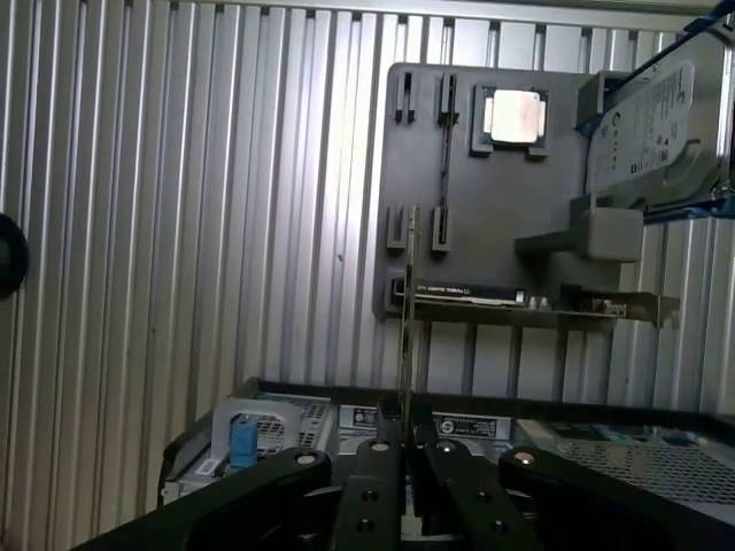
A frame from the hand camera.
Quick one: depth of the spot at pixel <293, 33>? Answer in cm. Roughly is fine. about 39cm
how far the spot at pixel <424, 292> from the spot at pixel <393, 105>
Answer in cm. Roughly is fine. about 17cm
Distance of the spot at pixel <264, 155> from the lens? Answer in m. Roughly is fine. about 0.39m
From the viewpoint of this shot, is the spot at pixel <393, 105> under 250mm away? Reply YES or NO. NO
